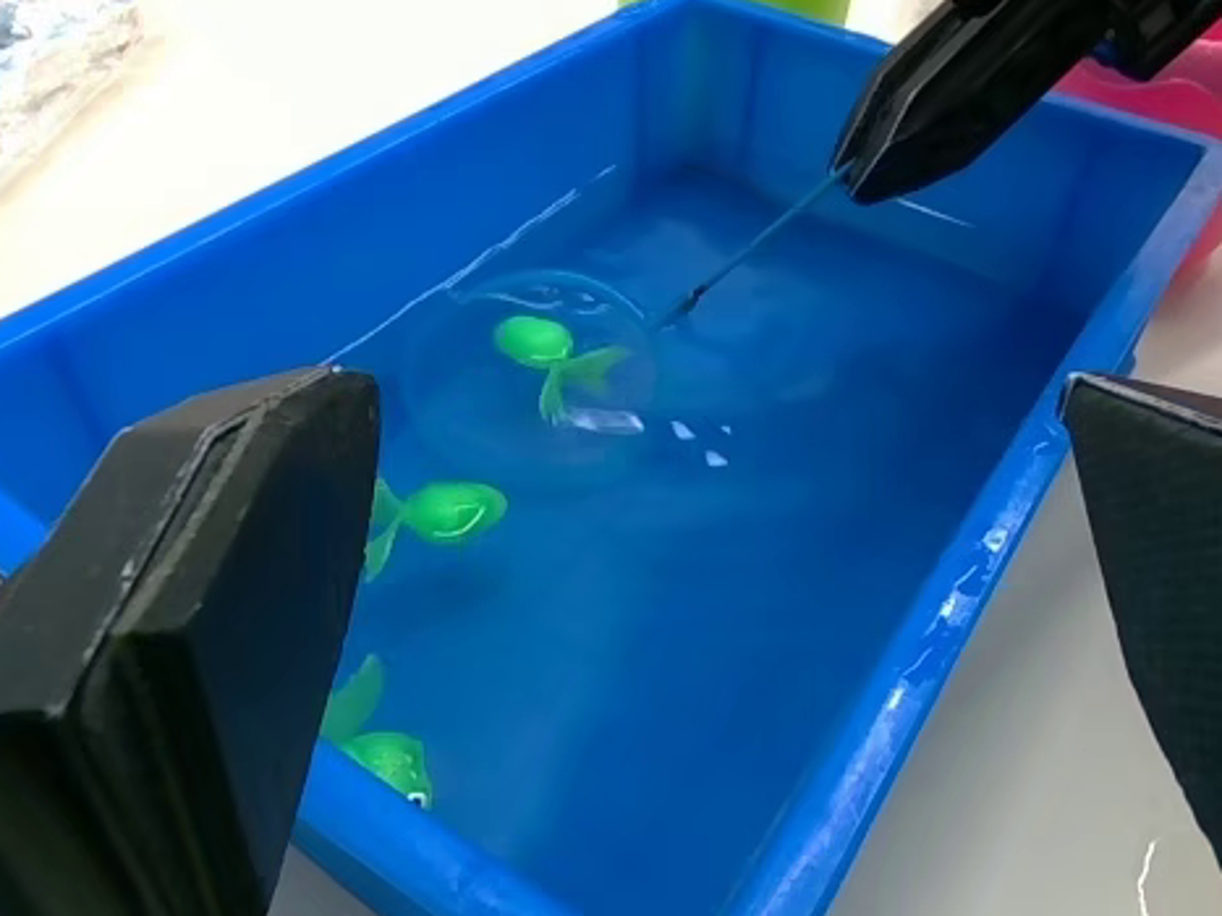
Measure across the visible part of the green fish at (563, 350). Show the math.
Actual span ≈ 2.7 cm
Endpoints: (542, 317), (590, 392)
Span in the image = √((590 − 542)² + (392 − 317)²) = 89 px
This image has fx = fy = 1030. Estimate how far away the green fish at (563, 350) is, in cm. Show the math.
Distance from the camera = focal length × actual span / span in the image = 1030 × 2.7 / 89 = 31.2 cm
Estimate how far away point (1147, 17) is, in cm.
24.3
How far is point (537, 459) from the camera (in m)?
0.278
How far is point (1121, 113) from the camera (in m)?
0.298
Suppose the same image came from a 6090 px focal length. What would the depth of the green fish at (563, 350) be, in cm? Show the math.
Distance from the camera = focal length × actual span / span in the image = 6090 × 2.7 / 89 = 184.8 cm
